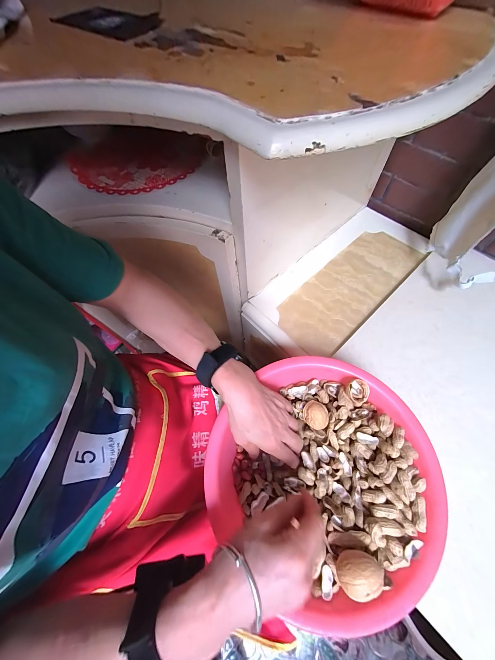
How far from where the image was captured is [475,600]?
28.1 cm

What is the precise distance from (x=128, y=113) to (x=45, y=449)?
342mm

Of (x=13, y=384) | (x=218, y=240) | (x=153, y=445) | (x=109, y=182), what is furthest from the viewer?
(x=109, y=182)

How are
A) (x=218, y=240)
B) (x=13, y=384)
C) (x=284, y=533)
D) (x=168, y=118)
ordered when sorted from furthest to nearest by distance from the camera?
1. (x=218, y=240)
2. (x=168, y=118)
3. (x=284, y=533)
4. (x=13, y=384)

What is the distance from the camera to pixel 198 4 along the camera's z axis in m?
0.568

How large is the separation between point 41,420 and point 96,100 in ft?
1.085

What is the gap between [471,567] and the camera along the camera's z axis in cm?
29.3

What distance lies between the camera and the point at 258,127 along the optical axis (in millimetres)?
206

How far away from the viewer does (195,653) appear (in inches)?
6.73

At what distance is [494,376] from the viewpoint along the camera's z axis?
16.02 inches

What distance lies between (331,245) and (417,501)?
52.0cm

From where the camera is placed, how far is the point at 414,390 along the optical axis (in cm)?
39.2

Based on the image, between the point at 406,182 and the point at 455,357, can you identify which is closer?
the point at 455,357

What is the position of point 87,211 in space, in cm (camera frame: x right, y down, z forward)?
(-27.2, -20.1, 40.4)

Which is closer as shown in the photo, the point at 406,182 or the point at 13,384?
the point at 13,384

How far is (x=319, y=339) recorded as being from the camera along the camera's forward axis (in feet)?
1.482

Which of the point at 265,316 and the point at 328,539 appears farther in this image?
the point at 265,316

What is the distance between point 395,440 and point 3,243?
16.88 inches

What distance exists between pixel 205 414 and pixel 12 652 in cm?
24.8

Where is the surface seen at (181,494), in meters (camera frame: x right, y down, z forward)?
(-0.090, 0.224, 0.320)

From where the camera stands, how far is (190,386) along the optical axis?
0.377 m

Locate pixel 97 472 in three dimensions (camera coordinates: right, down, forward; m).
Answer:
(-0.141, 0.134, 0.221)

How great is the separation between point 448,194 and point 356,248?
0.677 ft
